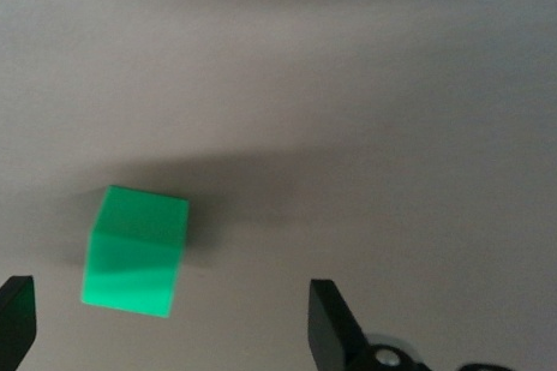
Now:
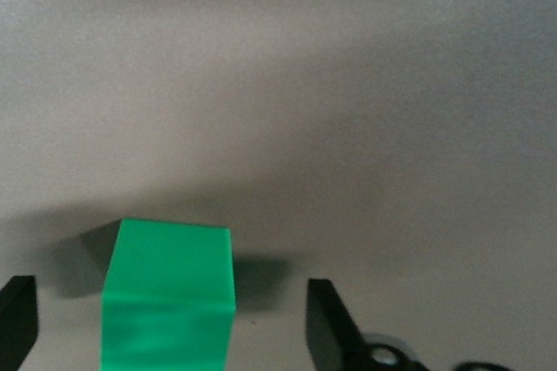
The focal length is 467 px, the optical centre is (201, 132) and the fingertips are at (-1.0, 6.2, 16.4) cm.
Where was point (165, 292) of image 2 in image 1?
[134, 235]
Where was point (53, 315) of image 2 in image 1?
[47, 253]
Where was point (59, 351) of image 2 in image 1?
[50, 277]
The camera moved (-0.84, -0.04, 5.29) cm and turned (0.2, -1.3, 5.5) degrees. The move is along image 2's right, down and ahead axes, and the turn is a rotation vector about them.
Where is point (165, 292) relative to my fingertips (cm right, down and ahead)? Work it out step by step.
In image 1: (134, 235)
Lens distortion: small
With the camera's turn undone = (134, 235) rotated by (-0.2, 1.3, -5.5) degrees = (155, 242)
Disparity in y = 242 − 292 = -50 px
Pixels from centre = 242 − 132 = 110 px
Depth = (focal length × move down − pixels from centre × move ahead) ÷ disparity = (467 × (-0.04) − 110 × 5.29) ÷ (-50) = (-18.68 − 581.9) ÷ (-50) = -600.58 ÷ (-50) = 12.0 cm
Right of the camera = (x − centre x) × depth ÷ focal length = (165 − 201) × 12.0 ÷ 467 = -0.9 cm
Down from the camera = (y − centre y) × depth ÷ focal length = (292 − 132) × 12.0 ÷ 467 = 4.1 cm
From the fingertips = (right, down, depth) − fingertips = (-0.9, 4.1, 12.0) − (-1.0, 6.2, 16.4) = (0.1, -2.1, -4.4) cm
Between the fingers? no
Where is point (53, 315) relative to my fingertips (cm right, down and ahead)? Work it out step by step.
In image 1: (47, 253)
Lens distortion: small
With the camera's turn undone = (47, 253) rotated by (-0.2, 1.3, -5.5) degrees = (71, 268)
Disparity in y = 268 − 315 = -47 px
Pixels from centre = 268 − 132 = 136 px
Depth = (focal length × move down − pixels from centre × move ahead) ÷ disparity = (467 × (-0.04) − 136 × 5.29) ÷ (-47) = (-18.68 − 719.44) ÷ (-47) = -738.12 ÷ (-47) = 15.7 cm
Right of the camera = (x − centre x) × depth ÷ focal length = (53 − 201) × 15.7 ÷ 467 = -5.0 cm
Down from the camera = (y − centre y) × depth ÷ focal length = (315 − 132) × 15.7 ÷ 467 = 6.2 cm
From the fingertips = (right, down, depth) − fingertips = (-5.0, 6.2, 15.7) − (-1.0, 6.2, 16.4) = (-4.0, 0.0, -0.7) cm
Between the fingers? maybe
